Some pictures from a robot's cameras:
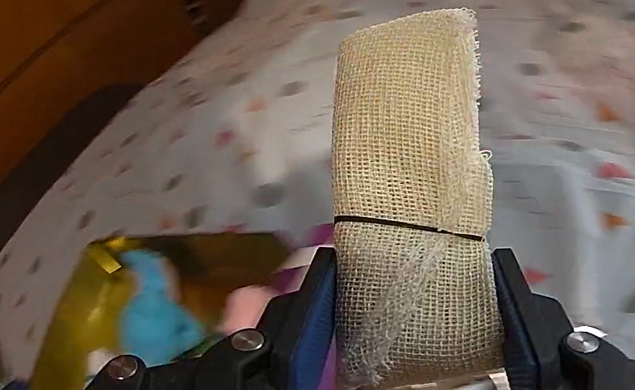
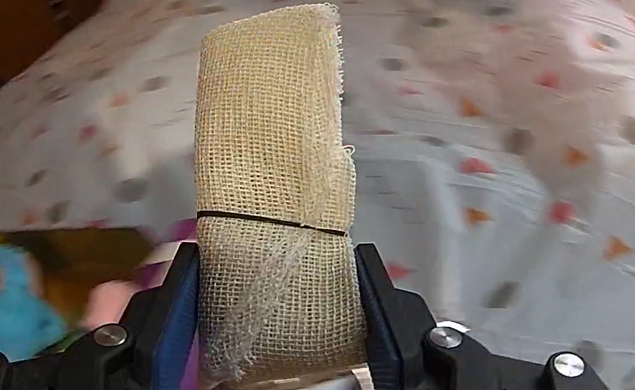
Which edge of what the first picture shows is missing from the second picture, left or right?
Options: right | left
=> left
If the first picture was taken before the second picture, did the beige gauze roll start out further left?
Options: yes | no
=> no
